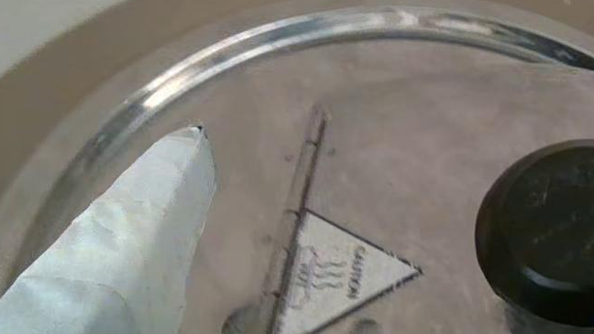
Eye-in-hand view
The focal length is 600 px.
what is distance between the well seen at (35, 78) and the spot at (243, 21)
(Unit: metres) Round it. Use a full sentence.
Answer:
The vector from the well seen at (35, 78) to the spot at (243, 21) has a length of 0.07 metres.
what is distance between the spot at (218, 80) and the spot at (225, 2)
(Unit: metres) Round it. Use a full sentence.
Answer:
The vector from the spot at (218, 80) to the spot at (225, 2) has a length of 0.04 metres.
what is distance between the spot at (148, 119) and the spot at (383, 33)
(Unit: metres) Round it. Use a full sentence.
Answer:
The vector from the spot at (148, 119) to the spot at (383, 33) has a length of 0.09 metres.
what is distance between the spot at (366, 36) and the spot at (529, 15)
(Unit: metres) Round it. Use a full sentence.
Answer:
The vector from the spot at (366, 36) to the spot at (529, 15) has a length of 0.07 metres.
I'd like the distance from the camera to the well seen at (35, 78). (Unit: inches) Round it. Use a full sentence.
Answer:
The z-distance from the camera to the well seen at (35, 78) is 8 inches.
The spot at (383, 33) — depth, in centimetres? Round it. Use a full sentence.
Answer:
Measured from the camera, the spot at (383, 33) is 22 centimetres away.
